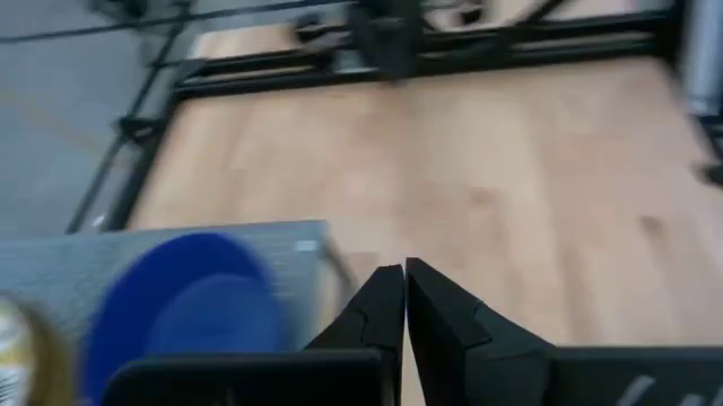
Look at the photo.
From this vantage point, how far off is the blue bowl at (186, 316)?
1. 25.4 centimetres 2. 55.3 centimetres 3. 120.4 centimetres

1. 25.4 centimetres

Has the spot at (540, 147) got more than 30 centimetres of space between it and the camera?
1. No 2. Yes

2. Yes

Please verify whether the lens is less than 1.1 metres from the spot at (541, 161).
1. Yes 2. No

1. Yes

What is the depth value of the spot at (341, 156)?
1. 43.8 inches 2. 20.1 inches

2. 20.1 inches

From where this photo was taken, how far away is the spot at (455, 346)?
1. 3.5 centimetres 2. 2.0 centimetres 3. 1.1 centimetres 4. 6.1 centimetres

4. 6.1 centimetres

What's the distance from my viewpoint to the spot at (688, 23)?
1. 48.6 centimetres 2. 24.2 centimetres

1. 48.6 centimetres

